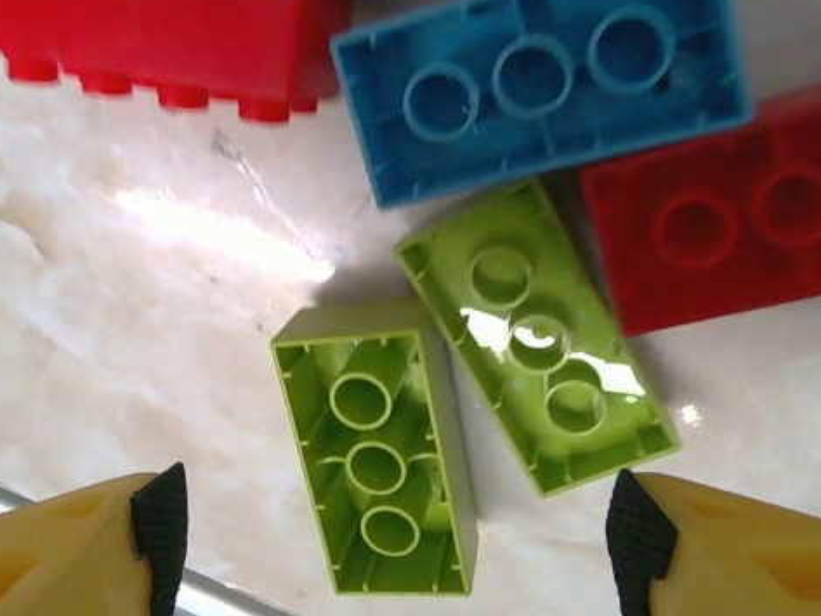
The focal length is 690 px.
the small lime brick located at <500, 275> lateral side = right
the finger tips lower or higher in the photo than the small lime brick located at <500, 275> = lower
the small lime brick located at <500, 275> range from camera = 14 centimetres
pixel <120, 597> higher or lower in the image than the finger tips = lower
